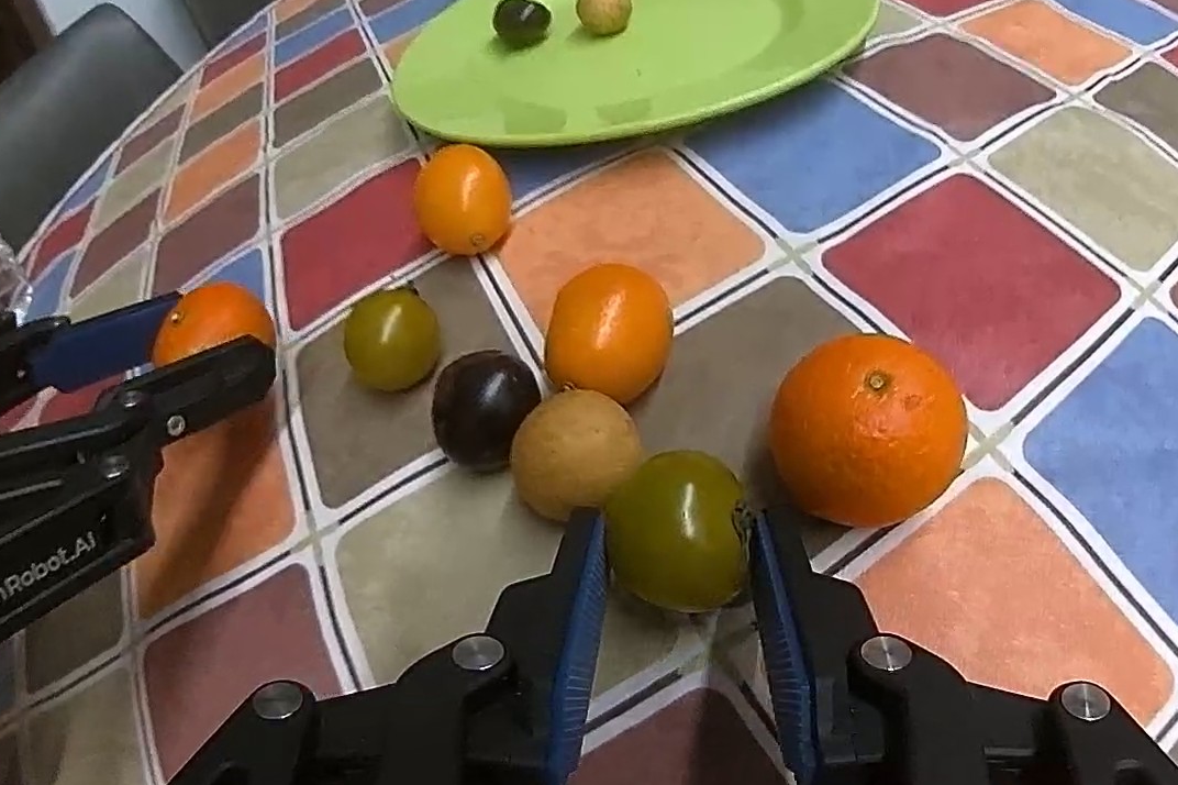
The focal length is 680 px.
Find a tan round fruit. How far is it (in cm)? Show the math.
Position in the image: (574, 450)
Edges: (525, 503), (617, 403)
Apparent size = sqrt((617 - 525)^2 + (503 - 403)^2) = 136 px
Actual size: about 2.9 cm
Depth = focal length * actual size / apparent size = 680 * 2.9 / 136 = 14.5 cm
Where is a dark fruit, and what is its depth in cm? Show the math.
Position in the image: (482, 396)
Edges: (451, 458), (507, 355)
Apparent size = sqrt((507 - 451)^2 + (458 - 355)^2) = 117 px
Actual size: about 2.8 cm
Depth = focal length * actual size / apparent size = 680 * 2.8 / 117 = 16.3 cm
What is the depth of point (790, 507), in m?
0.14
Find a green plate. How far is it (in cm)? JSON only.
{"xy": [738, 18], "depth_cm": 28.4}
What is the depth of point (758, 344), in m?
0.17
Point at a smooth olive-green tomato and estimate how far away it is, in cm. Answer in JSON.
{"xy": [678, 519], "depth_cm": 11.2}
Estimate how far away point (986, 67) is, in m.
0.24
